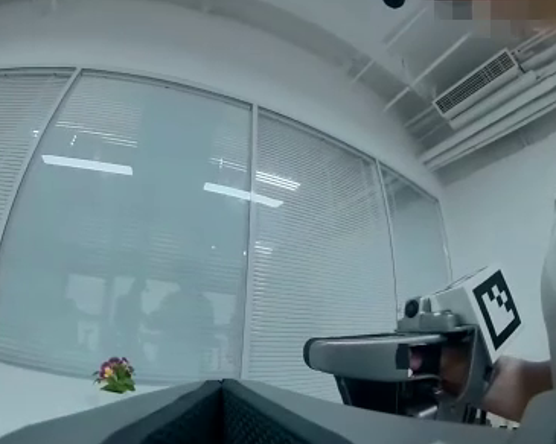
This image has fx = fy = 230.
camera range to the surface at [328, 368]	0.145 metres
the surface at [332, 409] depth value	0.064 metres
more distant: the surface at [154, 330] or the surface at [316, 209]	the surface at [316, 209]
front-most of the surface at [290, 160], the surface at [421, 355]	the surface at [421, 355]
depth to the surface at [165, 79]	1.167 metres
